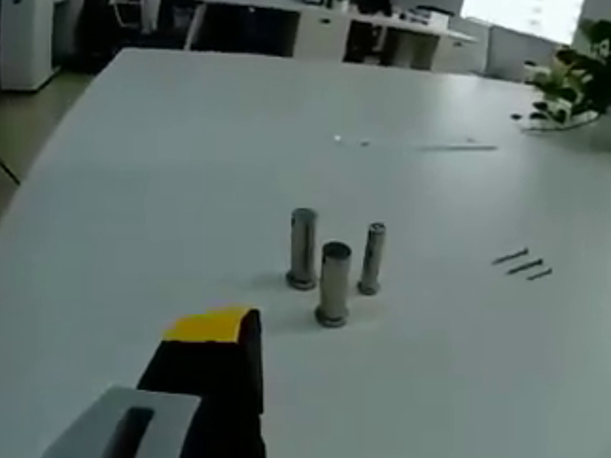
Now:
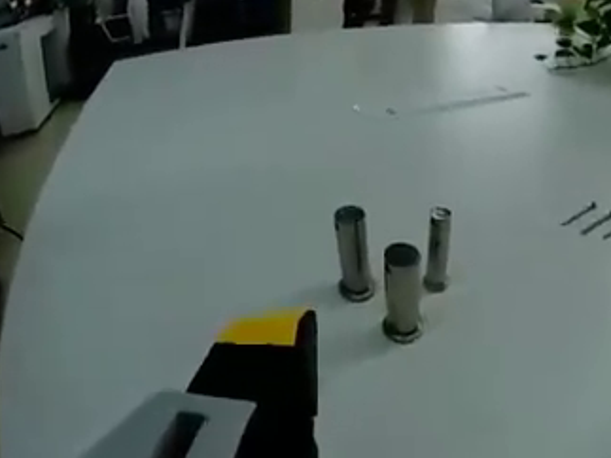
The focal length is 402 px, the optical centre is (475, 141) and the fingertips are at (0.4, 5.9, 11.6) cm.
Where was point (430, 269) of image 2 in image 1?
[364, 276]
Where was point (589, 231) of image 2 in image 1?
[515, 272]
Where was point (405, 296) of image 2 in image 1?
[336, 286]
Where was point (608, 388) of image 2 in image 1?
[510, 406]
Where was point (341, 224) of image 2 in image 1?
[295, 224]
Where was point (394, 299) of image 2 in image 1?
[326, 289]
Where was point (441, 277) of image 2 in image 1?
[372, 283]
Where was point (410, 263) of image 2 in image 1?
[342, 258]
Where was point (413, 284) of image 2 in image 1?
[343, 278]
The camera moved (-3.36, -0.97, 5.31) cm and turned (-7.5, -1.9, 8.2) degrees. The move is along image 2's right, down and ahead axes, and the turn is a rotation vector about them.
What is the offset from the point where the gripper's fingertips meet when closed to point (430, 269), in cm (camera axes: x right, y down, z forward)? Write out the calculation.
Same point in image 1: (364, 276)
Lens distortion: too large to triangulate
Estimated depth ~ 26.0 cm
Right of the camera ~ -3.0 cm
Down from the camera ~ 8.7 cm
Offset = (right, down, depth) - fingertips = (-3.0, 8.7, 26.0) - (0.4, 5.9, 11.6) = (-3.4, 2.8, 14.4) cm
Would closing now pinch that exact spot? no
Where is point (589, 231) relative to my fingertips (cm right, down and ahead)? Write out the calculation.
Same point in image 1: (515, 272)
Lens distortion: small
With the camera's turn undone = (515, 272) rotated by (7.5, 1.9, -8.2) degrees = (541, 209)
Parallax in x = 541 - 589 = -48 px
Pixels from centre = 541 - 475 = 66 px
Depth = (focal length * move right - pixels from centre * move ahead) / parallax = (402 * (-3.36) - 66 * 5.31) / (-48) = (-1350.72 - 350.46) / (-48) = -1701.18 / (-48) = 35.4 cm
Right of the camera ~ 10.5 cm
Down from the camera ~ 8.4 cm
Offset = (right, down, depth) - fingertips = (10.5, 8.4, 35.4) - (0.4, 5.9, 11.6) = (10.1, 2.5, 23.8) cm
Would closing now pinch that exact spot? no
